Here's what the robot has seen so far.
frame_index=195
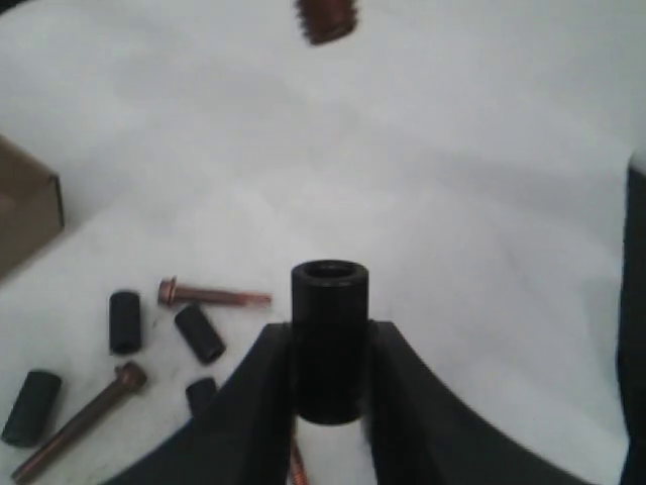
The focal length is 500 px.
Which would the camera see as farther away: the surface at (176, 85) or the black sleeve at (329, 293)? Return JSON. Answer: {"answer": "surface at (176, 85)"}
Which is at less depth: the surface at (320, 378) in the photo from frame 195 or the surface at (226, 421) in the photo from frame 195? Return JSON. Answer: {"answer": "surface at (226, 421) in the photo from frame 195"}
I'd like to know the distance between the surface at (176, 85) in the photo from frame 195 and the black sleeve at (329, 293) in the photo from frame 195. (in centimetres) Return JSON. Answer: {"answer_cm": 50.5}
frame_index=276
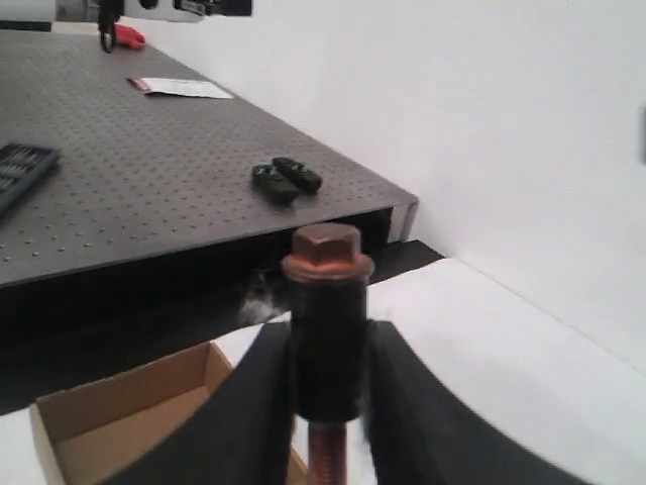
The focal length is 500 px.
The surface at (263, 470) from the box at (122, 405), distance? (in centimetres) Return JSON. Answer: {"answer_cm": 39.8}
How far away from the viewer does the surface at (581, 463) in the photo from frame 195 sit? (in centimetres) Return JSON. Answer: {"answer_cm": 38.0}
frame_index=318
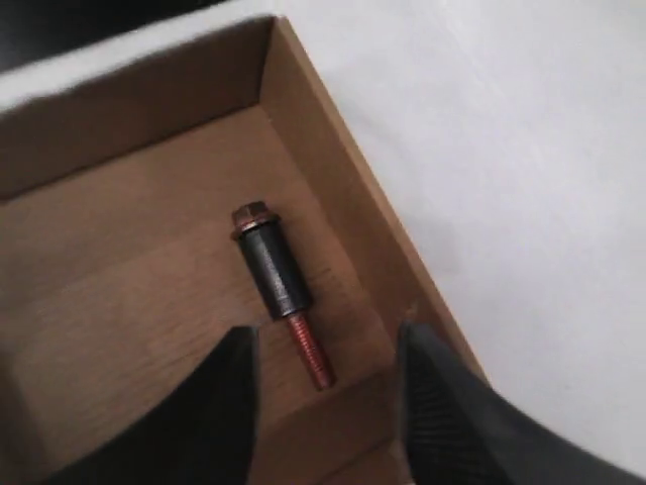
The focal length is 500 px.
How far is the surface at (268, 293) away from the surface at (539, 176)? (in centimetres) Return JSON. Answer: {"answer_cm": 13.3}
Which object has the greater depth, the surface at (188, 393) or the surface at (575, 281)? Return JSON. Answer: {"answer": "surface at (575, 281)"}
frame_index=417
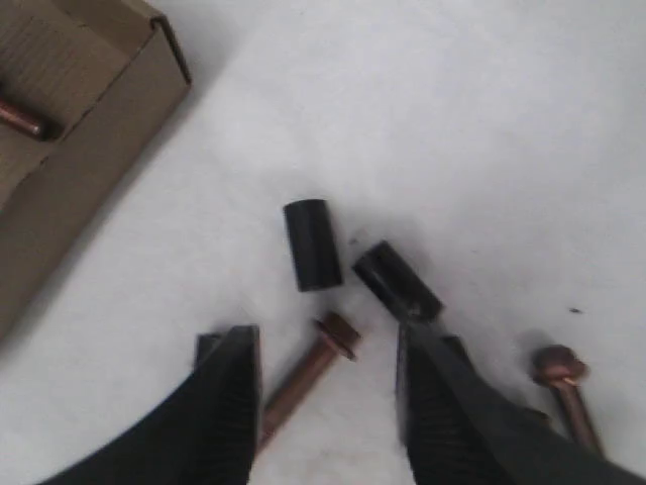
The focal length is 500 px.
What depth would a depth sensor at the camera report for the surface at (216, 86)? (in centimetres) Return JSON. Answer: {"answer_cm": 22.3}
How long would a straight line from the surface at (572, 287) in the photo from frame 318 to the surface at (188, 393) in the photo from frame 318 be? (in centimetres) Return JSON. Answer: {"answer_cm": 18.2}
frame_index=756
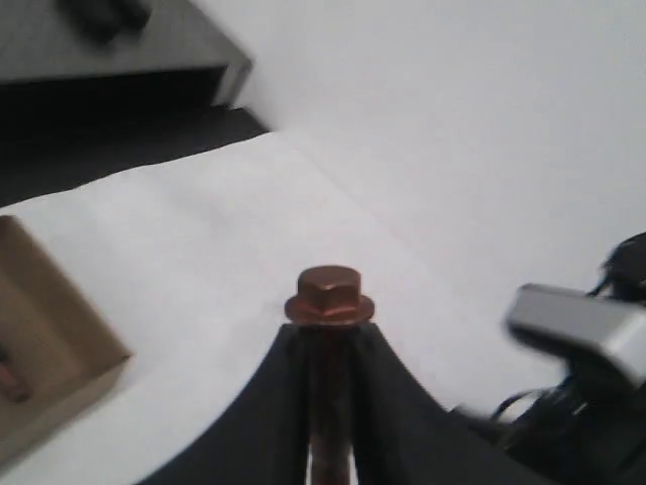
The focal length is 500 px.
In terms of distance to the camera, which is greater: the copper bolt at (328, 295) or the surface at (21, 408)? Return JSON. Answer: {"answer": "surface at (21, 408)"}
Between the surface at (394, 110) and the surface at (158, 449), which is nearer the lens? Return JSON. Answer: {"answer": "surface at (158, 449)"}
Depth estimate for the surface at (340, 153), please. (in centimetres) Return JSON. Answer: {"answer_cm": 74.5}
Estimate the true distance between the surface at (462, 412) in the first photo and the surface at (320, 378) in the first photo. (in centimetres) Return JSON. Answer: {"answer_cm": 3.5}
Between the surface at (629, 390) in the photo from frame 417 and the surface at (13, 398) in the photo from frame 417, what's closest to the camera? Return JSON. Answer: {"answer": "surface at (13, 398) in the photo from frame 417"}
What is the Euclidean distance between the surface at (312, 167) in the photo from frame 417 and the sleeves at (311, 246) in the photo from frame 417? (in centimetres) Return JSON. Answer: {"answer_cm": 3.8}
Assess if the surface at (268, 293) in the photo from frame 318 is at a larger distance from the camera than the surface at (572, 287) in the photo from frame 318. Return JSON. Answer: {"answer": false}
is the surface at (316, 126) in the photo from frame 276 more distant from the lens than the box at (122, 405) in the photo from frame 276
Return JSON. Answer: {"answer": true}
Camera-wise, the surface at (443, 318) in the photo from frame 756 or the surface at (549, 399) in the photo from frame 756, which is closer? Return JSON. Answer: {"answer": "surface at (549, 399) in the photo from frame 756"}
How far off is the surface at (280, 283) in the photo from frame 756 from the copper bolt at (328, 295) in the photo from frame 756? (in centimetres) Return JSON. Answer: {"answer_cm": 42.8}
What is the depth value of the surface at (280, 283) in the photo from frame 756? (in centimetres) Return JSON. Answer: {"answer_cm": 52.9}
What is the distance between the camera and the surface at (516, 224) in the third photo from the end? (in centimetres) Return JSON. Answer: {"answer_cm": 21.5}
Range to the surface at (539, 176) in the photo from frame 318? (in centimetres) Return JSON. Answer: {"answer_cm": 22.4}
